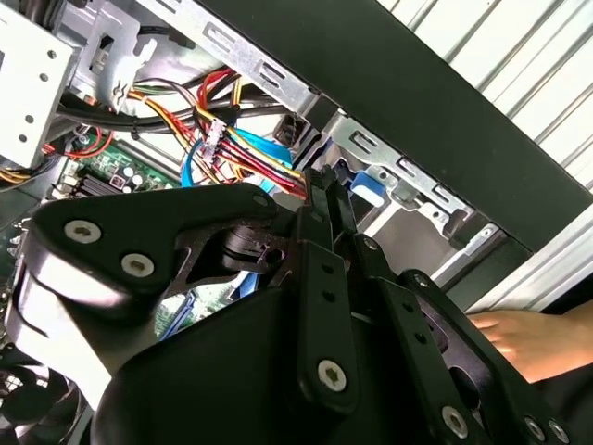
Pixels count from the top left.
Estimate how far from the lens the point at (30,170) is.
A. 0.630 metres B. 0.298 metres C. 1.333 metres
B
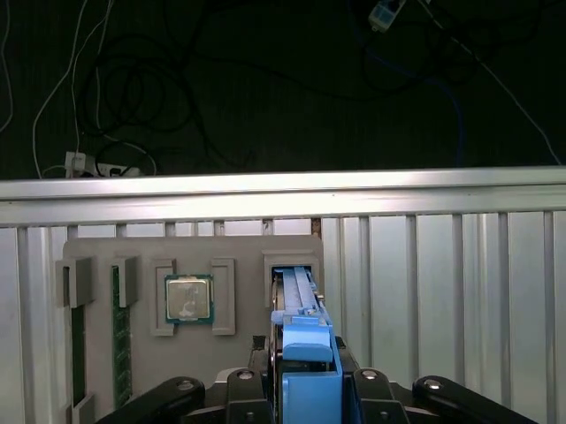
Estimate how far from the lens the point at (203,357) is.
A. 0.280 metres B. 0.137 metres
A
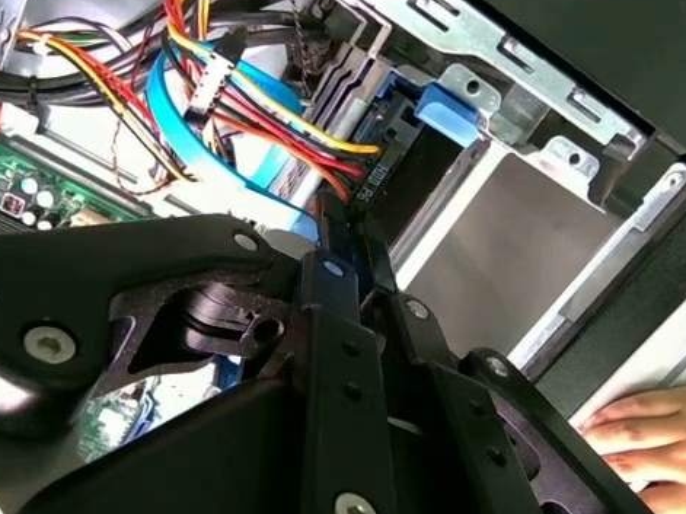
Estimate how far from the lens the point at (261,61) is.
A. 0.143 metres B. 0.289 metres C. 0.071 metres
B
